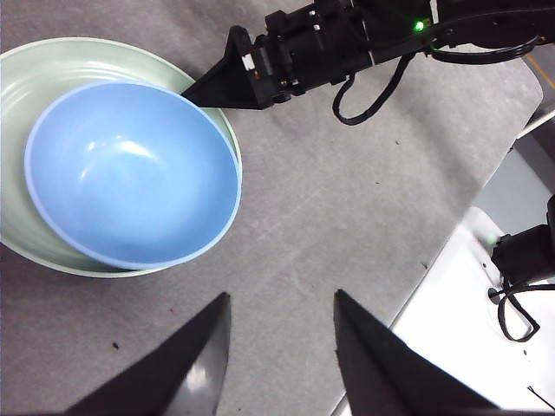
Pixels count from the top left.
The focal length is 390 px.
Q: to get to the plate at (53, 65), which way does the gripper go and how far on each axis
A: It's 173mm to the left, 68mm up and 209mm forward.
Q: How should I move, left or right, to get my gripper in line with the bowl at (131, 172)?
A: The answer is left.
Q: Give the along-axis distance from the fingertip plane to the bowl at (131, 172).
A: Approx. 193mm.
